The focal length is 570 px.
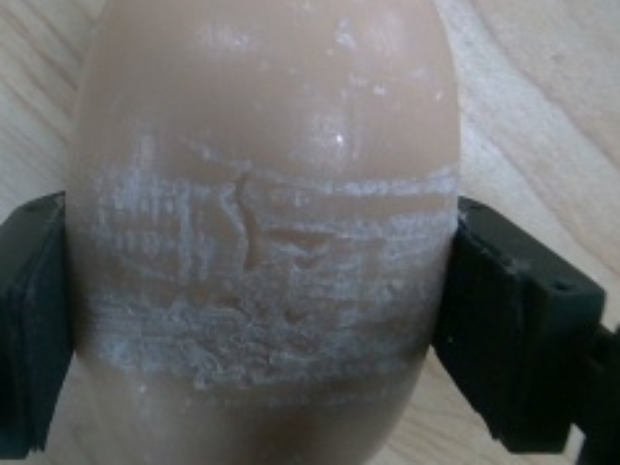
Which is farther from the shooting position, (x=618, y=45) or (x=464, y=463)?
(x=464, y=463)

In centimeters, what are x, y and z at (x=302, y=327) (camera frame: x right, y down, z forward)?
(-0.1, 1.1, 6.6)

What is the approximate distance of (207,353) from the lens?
2.59 inches

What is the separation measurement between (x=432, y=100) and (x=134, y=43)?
0.034 metres

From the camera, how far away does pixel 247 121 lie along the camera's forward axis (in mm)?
57

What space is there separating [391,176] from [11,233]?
4.9 centimetres

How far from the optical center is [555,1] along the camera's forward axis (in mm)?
97

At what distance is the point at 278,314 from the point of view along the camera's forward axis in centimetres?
6.4

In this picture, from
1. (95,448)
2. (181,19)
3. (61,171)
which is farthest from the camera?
(95,448)

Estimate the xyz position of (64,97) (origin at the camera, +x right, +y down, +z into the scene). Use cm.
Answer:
(-4.2, -2.3, 9.1)

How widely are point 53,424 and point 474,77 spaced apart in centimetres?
10.6

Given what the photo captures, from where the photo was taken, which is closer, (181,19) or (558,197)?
(181,19)

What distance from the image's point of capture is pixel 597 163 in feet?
0.355

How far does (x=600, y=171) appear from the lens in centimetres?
10.9

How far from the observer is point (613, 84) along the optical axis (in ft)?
0.339

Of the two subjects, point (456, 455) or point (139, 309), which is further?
point (456, 455)

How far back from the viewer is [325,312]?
65 mm

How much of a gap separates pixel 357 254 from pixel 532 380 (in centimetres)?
2.6

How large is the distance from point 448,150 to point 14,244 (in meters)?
0.054

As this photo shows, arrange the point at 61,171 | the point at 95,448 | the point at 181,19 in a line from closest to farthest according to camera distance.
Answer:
the point at 181,19
the point at 61,171
the point at 95,448

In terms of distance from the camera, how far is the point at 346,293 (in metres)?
0.065

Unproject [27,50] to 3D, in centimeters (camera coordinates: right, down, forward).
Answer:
(-4.7, -3.0, 8.7)
